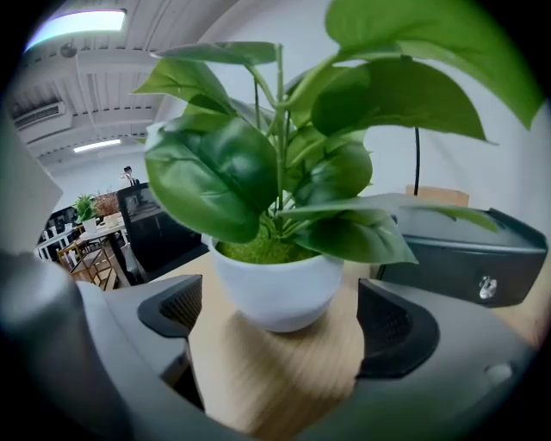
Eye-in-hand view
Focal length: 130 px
**Question:** How far into the scene is pixel <163, 220>, counting from the camera?
**Answer:** 26.6 in from the camera.

**Question:** Could you figure out which of pixel <388, 186> and pixel <194, 235> is farther away?
**Answer:** Pixel <194, 235> is further away.

**Question:** Please determine whether pixel <169, 237> is closer to the camera than pixel <368, 134>. Answer yes or no.
**Answer:** no

**Question:** Camera-to-pixel <320, 247> range?
**Answer:** 3.7 in from the camera.

**Question:** I want to know how far pixel <196, 239> is from the camera.
**Answer:** The depth is 34.6 in.

